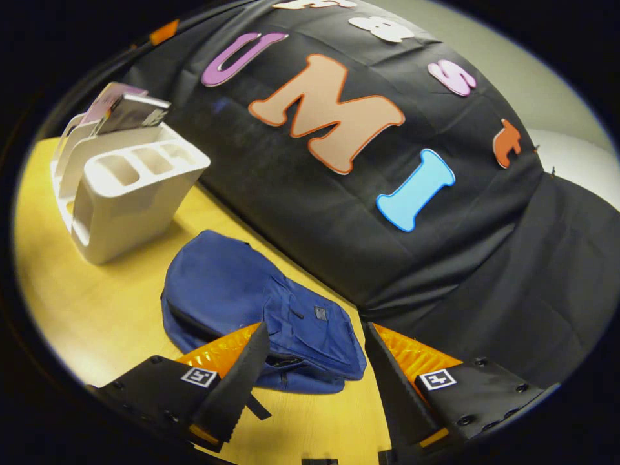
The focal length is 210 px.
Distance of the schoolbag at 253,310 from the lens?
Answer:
10.6 in
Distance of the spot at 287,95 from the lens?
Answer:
17.3 in
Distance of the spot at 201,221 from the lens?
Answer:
18.6 in
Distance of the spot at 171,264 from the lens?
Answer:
9.3 in
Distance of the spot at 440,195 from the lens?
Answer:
21.6 in
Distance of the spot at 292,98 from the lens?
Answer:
17.4 in
